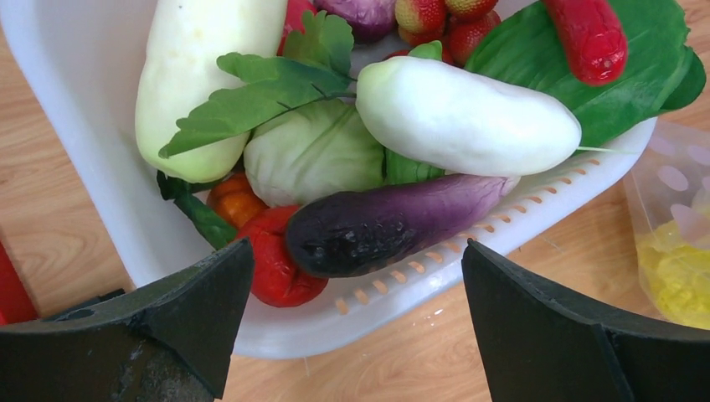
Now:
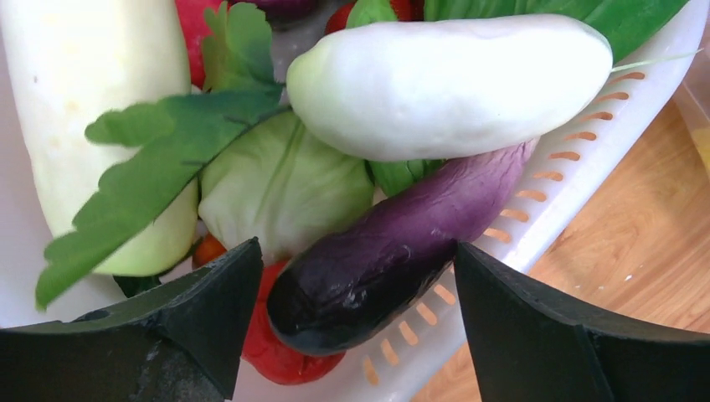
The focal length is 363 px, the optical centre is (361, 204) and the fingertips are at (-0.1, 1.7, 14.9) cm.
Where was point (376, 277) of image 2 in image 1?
[374, 226]
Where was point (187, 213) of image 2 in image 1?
[239, 144]
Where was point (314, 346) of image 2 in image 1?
[309, 265]
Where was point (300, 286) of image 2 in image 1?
[318, 214]
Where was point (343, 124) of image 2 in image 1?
[390, 116]
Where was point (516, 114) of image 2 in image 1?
[508, 150]
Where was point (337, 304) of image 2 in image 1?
[342, 234]
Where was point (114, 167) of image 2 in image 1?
[225, 89]
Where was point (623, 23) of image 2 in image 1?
[593, 124]
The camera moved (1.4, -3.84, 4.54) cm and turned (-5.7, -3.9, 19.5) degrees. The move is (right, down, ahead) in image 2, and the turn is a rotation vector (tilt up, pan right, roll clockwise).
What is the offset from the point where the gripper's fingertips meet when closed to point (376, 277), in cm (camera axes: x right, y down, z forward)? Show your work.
In image 1: (374, 226)
Lens distortion: small
Corrected for the turn = (374, 226) rotated by (5.7, 3.9, -19.5) degrees = (399, 181)
Shift in y = 181 − 277 = -96 px
Pixels from centre = 181 − 204 = -23 px
Depth = (focal length × move down − pixels from centre × move ahead) / shift = (363 × (-3.84) − (-23) × 4.54) / (-96) = (-1393.92 − (-104.42)) / (-96) = -1289.5 / (-96) = 13.4 cm
Right of the camera = (x − centre x) × depth / focal length = (376 − 361) × 13.4 / 363 = 0.6 cm
Down from the camera = (y − centre y) × depth / focal length = (277 − 204) × 13.4 / 363 = 2.7 cm
Offset = (right, down, depth) − fingertips = (0.6, 2.7, 13.4) − (-0.1, 1.7, 14.9) = (0.7, 1.0, -1.5) cm
Would closing now pinch that exact spot? yes
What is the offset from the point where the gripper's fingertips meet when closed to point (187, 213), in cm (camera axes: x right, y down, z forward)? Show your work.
In image 1: (239, 144)
Lens distortion: small
Corrected for the turn = (239, 144) rotated by (5.7, 3.9, -19.5) degrees = (245, 149)
Shift in y = 149 − 213 = -64 px
Pixels from centre = 149 − 204 = -55 px
Depth = (focal length × move down − pixels from centre × move ahead) / shift = (363 × (-3.84) − (-55) × 4.54) / (-64) = (-1393.92 − (-249.7)) / (-64) = -1144.22 / (-64) = 17.9 cm
Right of the camera = (x − centre x) × depth / focal length = (187 − 361) × 17.9 / 363 = -8.6 cm
Down from the camera = (y − centre y) × depth / focal length = (213 − 204) × 17.9 / 363 = 0.4 cm
Offset = (right, down, depth) − fingertips = (-8.6, 0.4, 17.9) − (-0.1, 1.7, 14.9) = (-8.5, -1.3, 3.0) cm
Would closing now pinch that exact spot? no
